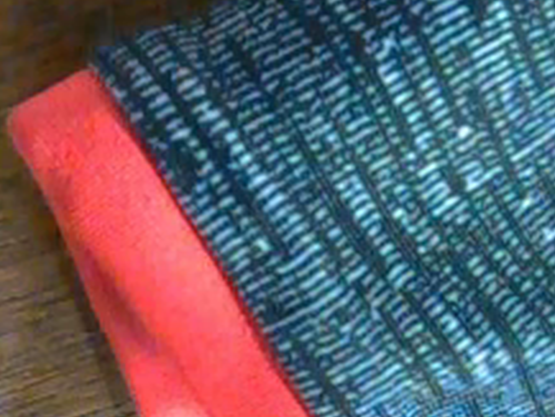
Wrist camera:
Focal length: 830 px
How far away from the viewer does pixel (154,328) sit? I need it in centimeters. Just the number. 8.2
What's the z-distance of pixel (6,55) from the camera? I need it in centimeters. Just the number. 8.4
Checking: how far is pixel (8,385) from my camera right now? I need it in centimeters. Just the number. 9.2
Pixel (369,136) — depth? I need it in centimeters. Just the number. 7.7
What's the as-the-crow-flies distance from pixel (154,328) to pixel (157,211)? I need it in centimeters. Just the number. 1.3
Give me the depth of pixel (520,254). I need it in centimeters. Just the number. 8.3
How far does the camera sit from pixel (157,211)? I need it in centimeters. Just the number. 7.6
Please give distance of pixel (8,385) from pixel (520,377). I need it in centimeters. Just the number. 5.6
